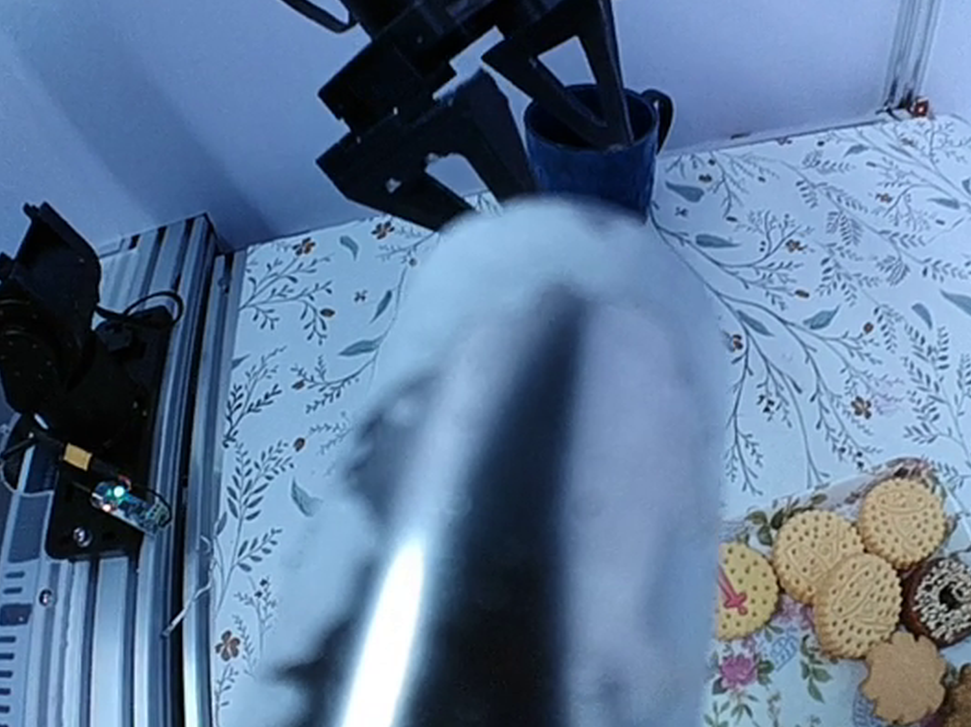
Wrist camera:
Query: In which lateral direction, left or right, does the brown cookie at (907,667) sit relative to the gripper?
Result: right
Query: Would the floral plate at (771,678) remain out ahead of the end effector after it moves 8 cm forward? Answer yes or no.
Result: No.
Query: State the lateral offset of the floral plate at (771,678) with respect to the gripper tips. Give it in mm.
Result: right 124
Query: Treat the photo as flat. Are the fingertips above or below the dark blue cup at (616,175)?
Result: Below.
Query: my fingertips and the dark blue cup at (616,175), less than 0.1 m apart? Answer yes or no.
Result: No.
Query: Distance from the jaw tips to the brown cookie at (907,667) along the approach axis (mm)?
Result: 43
